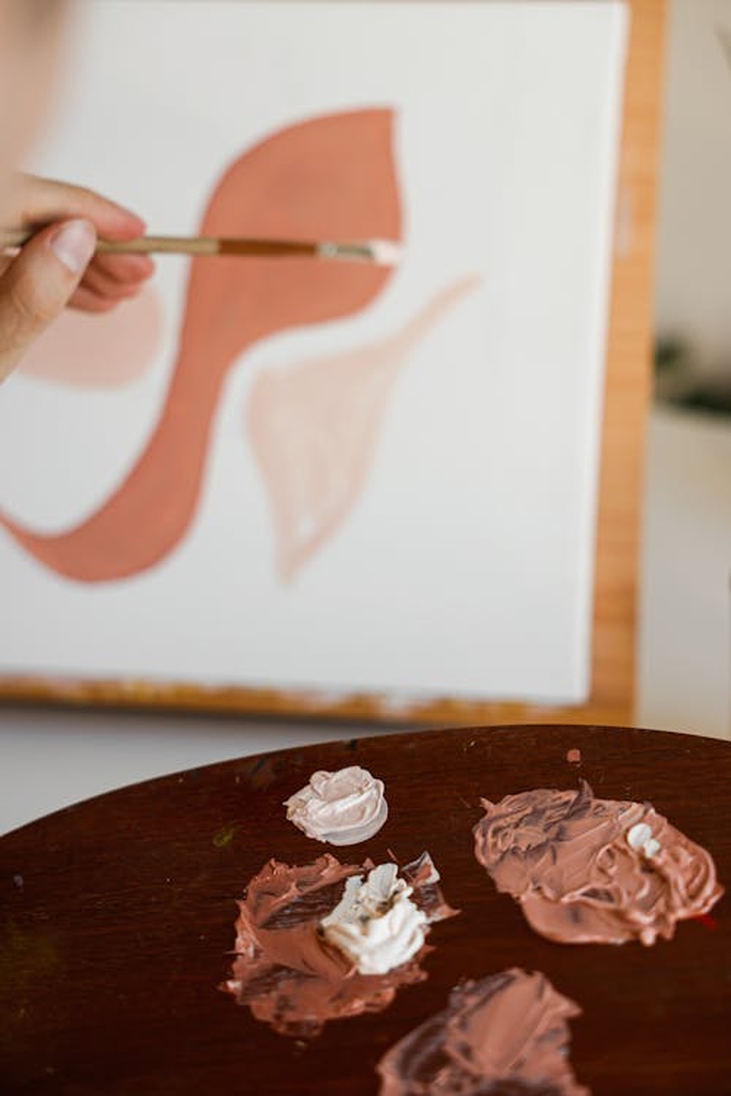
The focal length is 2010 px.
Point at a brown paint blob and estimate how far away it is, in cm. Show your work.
Location: (594, 865)
Edge pixels: (474, 833), (717, 900)
Apparent size = √((717 − 474)² + (900 − 833)²) = 252 px
Physical size ≈ 8.5 cm
Distance = focal length × physical size ÷ apparent size = 2010 × 8.5 ÷ 252 = 67.8 cm
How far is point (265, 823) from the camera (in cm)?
71.4
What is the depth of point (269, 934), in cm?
67.2
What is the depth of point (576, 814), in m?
0.696
